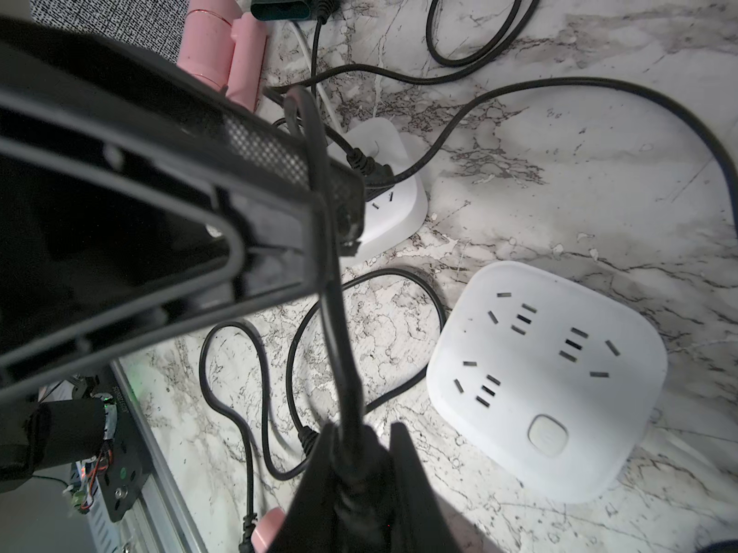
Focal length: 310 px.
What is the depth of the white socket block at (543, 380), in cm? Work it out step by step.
Physical span ≈ 9.7 cm
Edge pixels: (501, 465), (589, 289)
Span in pixels = √((589 - 501)² + (465 - 289)²) = 197 px
Distance from the camera = focal length · physical span / span in pixels = 310 · 9.7 / 197 = 15.3 cm
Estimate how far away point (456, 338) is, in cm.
18.5
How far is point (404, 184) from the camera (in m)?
0.23
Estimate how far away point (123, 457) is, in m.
0.34
